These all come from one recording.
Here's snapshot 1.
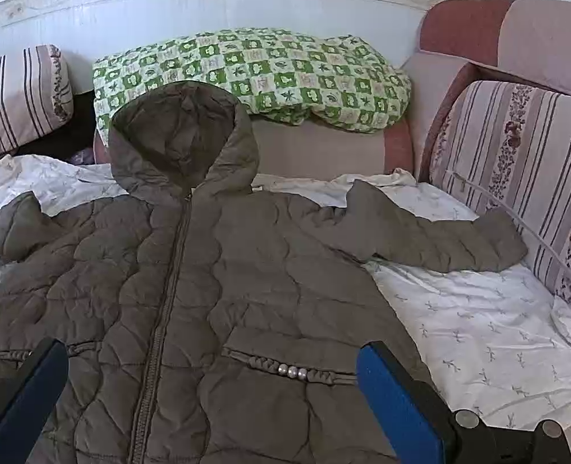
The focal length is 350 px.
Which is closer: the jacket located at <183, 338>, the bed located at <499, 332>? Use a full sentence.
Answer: Looking at the jacket located at <183, 338> and the bed located at <499, 332>, the camera sits closer to the jacket.
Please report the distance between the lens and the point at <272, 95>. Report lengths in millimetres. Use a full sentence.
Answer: The camera's distance to the point at <272, 95> comes out to 689 mm.
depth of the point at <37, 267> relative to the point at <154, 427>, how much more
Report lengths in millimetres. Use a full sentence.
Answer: From the camera, the point at <37, 267> is more distant than the point at <154, 427> by 160 mm.
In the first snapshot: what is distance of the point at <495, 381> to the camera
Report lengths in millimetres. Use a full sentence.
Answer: As far as I can tell, the point at <495, 381> is 330 mm from the camera.
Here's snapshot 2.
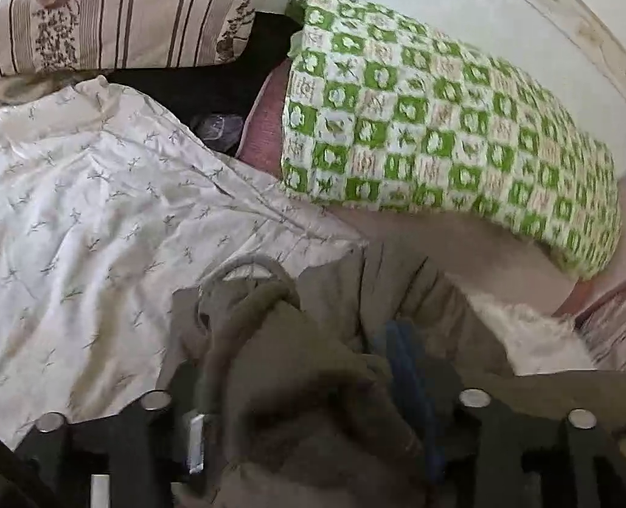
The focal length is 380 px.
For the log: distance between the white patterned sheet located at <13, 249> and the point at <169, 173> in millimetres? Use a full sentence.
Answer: The segment joining the white patterned sheet located at <13, 249> and the point at <169, 173> has a length of 229 mm.
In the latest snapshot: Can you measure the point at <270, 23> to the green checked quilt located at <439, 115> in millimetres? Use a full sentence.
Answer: The Euclidean distance from the point at <270, 23> to the green checked quilt located at <439, 115> measures 359 mm.
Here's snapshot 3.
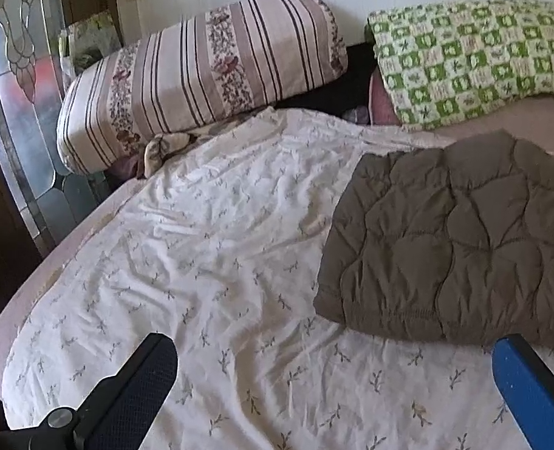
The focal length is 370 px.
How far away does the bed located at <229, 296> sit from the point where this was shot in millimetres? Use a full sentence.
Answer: The range from the camera to the bed located at <229, 296> is 445 mm.
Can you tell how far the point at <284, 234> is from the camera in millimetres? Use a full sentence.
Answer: The camera depth at the point at <284, 234> is 545 mm.
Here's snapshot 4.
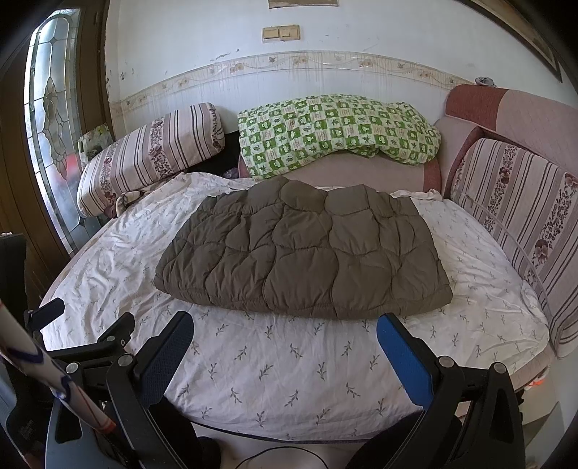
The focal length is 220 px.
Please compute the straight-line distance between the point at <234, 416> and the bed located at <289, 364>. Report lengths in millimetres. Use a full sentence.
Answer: A straight line from the point at <234, 416> to the bed located at <289, 364> would be 109 mm long.
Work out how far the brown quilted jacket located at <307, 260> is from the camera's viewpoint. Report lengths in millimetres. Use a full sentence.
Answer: Measured from the camera, the brown quilted jacket located at <307, 260> is 338 mm away.
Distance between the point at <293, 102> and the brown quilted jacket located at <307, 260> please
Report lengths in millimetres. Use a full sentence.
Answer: The estimated distance from the brown quilted jacket located at <307, 260> to the point at <293, 102> is 651 mm.
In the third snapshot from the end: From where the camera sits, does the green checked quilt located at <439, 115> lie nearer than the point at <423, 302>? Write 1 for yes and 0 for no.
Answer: 0
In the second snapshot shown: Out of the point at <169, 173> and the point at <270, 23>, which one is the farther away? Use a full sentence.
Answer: Comparing the point at <270, 23> and the point at <169, 173>, the more distant object is the point at <270, 23>.
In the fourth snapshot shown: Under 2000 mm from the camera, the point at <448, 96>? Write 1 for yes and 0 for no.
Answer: 1
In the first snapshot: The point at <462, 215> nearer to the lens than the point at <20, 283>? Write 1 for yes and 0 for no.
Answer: 0
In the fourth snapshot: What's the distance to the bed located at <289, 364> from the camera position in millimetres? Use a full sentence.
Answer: Relative to the camera, the bed located at <289, 364> sits at a depth of 284 mm.
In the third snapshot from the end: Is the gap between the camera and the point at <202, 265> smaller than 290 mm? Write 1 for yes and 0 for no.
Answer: 0
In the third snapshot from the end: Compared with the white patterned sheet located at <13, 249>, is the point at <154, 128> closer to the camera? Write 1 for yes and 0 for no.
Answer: 0
